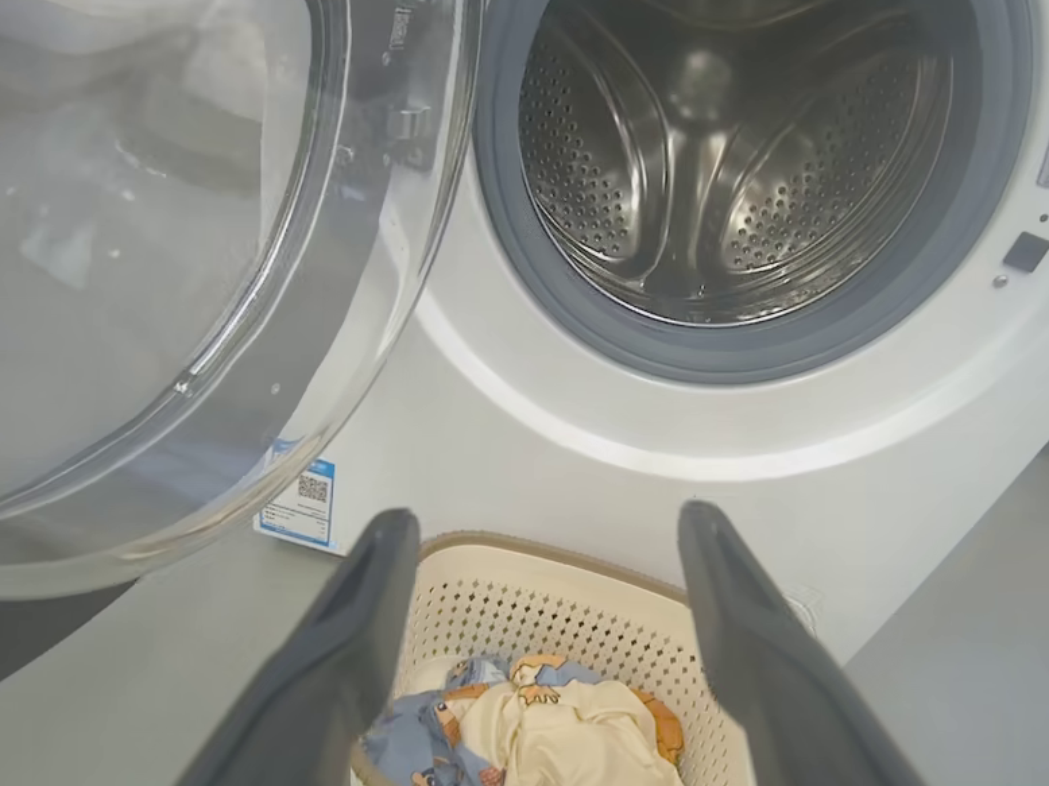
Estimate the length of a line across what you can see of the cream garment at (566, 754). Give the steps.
Actual size ≈ 16.5 cm
Edges: (462, 733), (680, 778)
Size in the image = √((680 - 462)² + (778 - 733)²) = 223 px
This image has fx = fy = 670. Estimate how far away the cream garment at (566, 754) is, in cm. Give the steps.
Distance from the camera = focal length × actual size / size in the image = 670 × 16.5 / 223 = 49.6 cm
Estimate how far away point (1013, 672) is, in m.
0.761
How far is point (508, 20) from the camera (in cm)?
35.9
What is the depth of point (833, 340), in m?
0.454
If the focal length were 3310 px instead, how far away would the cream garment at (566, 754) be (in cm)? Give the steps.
Distance from the camera = focal length × actual size / size in the image = 3310 × 16.5 / 223 = 244.9 cm
